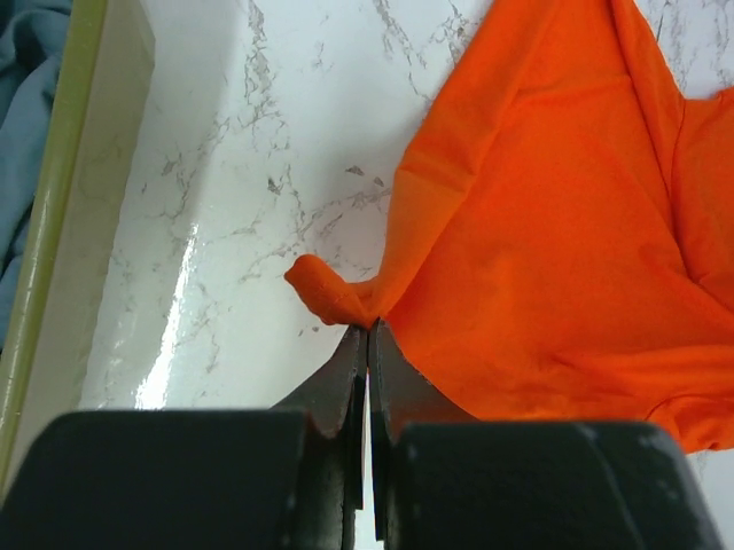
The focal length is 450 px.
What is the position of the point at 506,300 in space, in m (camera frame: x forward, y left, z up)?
(0.369, -0.109, -0.020)

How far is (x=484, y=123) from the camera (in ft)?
1.139

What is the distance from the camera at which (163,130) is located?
0.306 m

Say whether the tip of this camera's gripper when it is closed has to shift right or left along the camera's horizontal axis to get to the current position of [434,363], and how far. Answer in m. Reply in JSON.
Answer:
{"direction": "right", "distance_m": 0.050}

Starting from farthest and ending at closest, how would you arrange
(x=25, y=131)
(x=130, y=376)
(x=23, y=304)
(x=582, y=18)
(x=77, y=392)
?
(x=582, y=18)
(x=130, y=376)
(x=77, y=392)
(x=25, y=131)
(x=23, y=304)

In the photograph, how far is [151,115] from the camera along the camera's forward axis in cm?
30.3

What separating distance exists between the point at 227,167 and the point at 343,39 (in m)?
0.128

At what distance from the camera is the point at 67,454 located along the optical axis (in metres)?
0.032

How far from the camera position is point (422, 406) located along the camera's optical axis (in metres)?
0.081

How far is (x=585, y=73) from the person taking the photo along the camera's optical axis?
1.239ft

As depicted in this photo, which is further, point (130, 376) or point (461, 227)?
point (461, 227)

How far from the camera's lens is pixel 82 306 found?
24.4 centimetres

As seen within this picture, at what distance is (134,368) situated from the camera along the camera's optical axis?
31.8cm

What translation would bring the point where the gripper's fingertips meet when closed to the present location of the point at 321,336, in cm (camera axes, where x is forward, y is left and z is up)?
(20.1, 3.9, -2.8)

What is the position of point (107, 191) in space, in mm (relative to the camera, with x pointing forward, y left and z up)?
(248, 148, 47)

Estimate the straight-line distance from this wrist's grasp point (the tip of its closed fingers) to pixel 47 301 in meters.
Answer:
0.118

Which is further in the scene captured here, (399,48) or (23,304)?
(399,48)

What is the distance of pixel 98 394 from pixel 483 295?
29.4 cm

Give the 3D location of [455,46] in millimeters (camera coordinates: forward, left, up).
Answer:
(352, -65, 182)

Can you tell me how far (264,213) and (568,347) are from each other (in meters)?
0.278

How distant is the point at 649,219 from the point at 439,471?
44.8cm

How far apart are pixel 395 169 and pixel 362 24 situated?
4.26 inches

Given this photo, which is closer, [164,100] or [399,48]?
[164,100]

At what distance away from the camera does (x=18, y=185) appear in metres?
0.213

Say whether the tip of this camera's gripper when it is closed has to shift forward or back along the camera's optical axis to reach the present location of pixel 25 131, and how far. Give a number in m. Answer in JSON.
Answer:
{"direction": "forward", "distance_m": 0.063}

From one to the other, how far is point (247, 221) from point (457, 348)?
18.9 centimetres

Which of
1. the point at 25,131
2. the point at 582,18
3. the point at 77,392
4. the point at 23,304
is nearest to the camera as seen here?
the point at 23,304
